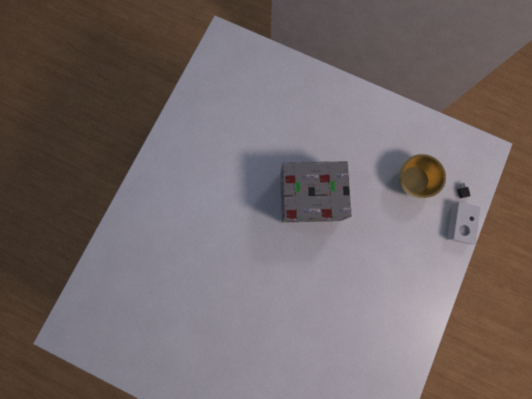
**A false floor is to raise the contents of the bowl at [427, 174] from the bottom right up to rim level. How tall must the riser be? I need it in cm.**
Roughly 3.7 cm.

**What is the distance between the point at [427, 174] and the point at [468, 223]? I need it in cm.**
Roughly 12.2 cm.

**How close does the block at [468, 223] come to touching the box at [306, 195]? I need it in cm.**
Roughly 21.6 cm.

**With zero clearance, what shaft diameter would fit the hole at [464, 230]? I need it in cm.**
Roughly 2.2 cm.

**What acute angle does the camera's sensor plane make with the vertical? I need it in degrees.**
Roughly 81°.

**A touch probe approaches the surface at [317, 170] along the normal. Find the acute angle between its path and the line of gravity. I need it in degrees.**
Roughly 0°.

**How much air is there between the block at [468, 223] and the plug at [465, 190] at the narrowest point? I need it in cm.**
Roughly 1.4 cm.

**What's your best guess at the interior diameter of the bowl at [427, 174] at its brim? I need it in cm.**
Roughly 7.8 cm.

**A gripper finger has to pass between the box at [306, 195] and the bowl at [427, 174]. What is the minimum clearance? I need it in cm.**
Roughly 11.2 cm.

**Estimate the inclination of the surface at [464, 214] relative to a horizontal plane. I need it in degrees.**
Roughly 0°.

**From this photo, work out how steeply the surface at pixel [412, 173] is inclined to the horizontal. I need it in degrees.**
Roughly 0°.

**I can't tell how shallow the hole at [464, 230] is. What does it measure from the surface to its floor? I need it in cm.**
Roughly 0.8 cm.

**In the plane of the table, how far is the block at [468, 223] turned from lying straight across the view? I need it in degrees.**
Roughly 77°.

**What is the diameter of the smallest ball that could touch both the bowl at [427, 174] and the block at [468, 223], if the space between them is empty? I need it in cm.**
Roughly 4.8 cm.

